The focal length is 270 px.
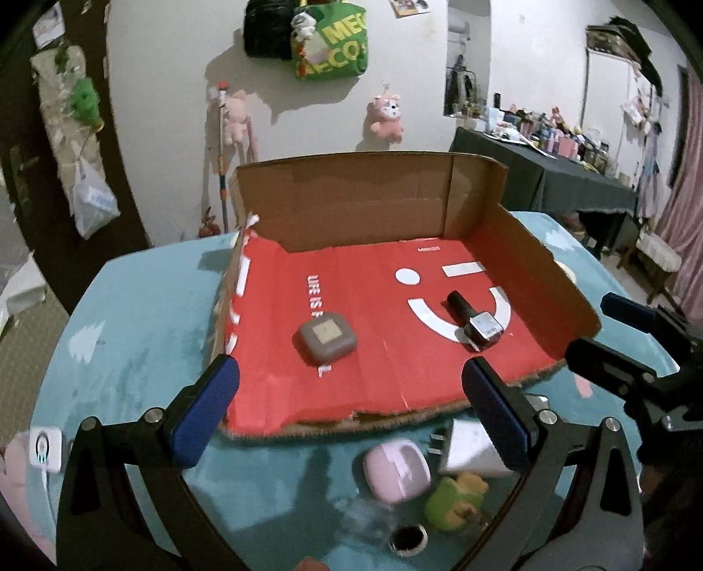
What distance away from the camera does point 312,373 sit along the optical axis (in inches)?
9.37

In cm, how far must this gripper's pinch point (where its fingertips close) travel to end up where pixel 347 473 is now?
12.0

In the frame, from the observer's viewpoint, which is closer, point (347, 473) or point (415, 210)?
point (347, 473)

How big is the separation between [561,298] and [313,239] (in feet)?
1.08

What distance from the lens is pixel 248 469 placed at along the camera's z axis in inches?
6.61

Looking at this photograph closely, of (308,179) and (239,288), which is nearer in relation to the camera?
(239,288)

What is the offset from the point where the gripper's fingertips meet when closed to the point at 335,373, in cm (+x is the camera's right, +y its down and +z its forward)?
(-1.2, 4.9, 10.7)

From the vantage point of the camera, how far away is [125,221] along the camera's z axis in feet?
3.39

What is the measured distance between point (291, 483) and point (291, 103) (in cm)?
136.1

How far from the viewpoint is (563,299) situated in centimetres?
23.6

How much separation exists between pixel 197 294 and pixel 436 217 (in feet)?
1.16

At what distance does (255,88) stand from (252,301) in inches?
47.05

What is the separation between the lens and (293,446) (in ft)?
0.61

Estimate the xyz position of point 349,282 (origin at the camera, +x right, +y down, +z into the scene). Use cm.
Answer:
(0.1, 0.2, 33.1)

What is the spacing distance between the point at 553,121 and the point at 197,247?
82.14 inches

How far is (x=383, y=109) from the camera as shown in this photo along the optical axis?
3.594 feet

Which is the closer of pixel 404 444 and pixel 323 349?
pixel 404 444

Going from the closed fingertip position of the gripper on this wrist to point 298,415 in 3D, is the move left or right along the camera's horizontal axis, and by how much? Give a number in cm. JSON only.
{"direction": "left", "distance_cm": 4.2}

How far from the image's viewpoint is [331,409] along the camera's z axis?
0.21m

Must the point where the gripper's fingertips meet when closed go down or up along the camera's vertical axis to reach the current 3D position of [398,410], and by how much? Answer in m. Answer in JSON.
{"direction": "down", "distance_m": 0.073}

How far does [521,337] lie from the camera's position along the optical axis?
10.22 inches

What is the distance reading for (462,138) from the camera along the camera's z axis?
4.151 feet

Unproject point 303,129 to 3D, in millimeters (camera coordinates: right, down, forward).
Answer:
(-224, -739, 1167)

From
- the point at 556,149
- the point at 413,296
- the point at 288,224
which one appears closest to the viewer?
the point at 413,296

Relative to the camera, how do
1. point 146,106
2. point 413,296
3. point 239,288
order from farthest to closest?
point 146,106 > point 413,296 > point 239,288

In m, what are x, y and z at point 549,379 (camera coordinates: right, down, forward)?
(0.214, 0.105, 0.218)

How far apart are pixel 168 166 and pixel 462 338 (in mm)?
1496
